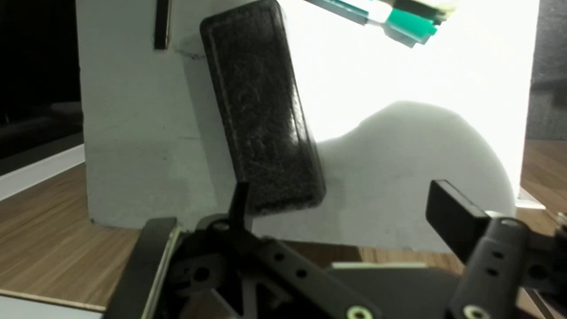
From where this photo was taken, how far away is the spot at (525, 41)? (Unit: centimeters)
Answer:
Depth: 18.4cm.
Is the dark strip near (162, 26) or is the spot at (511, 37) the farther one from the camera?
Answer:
The dark strip near (162, 26), it's more distant.
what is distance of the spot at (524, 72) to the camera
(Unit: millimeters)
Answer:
Approximately 187mm.
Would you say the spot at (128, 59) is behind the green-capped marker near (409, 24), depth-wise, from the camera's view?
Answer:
yes
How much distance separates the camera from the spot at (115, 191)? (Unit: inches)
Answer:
About 10.1in from the camera.
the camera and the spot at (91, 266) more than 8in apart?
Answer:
yes
